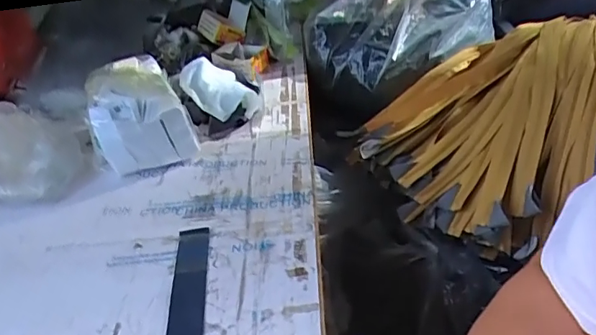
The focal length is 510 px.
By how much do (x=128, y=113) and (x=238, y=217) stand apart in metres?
0.221

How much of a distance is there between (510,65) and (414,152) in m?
0.224

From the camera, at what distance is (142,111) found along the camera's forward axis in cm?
70.8

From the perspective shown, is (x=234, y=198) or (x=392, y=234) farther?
(x=392, y=234)

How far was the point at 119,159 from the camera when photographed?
28.83 inches

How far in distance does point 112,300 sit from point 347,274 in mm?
398

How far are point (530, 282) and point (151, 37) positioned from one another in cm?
92.5

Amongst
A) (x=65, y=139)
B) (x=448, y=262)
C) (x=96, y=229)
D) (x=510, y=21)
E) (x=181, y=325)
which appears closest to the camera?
(x=181, y=325)

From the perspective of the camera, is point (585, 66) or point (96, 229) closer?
point (96, 229)

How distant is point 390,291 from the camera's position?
2.741 feet

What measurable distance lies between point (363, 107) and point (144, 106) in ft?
1.493

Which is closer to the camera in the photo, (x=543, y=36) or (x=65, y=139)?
(x=65, y=139)

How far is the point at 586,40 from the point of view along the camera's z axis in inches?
32.96

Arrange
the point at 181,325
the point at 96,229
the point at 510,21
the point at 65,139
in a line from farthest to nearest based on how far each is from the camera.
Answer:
the point at 510,21 → the point at 65,139 → the point at 96,229 → the point at 181,325

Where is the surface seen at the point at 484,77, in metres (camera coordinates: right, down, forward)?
(0.326, -0.158, 0.890)

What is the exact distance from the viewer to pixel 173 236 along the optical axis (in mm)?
634

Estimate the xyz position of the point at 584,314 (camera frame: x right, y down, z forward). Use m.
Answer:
(0.190, 0.098, 0.338)

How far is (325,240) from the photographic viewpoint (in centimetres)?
86.7

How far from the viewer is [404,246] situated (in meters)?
0.851

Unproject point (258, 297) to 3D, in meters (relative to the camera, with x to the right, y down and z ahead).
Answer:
(-0.042, 0.138, 0.539)

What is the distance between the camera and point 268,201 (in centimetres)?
65.8

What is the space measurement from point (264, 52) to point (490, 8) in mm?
467

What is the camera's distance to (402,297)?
2.726 feet
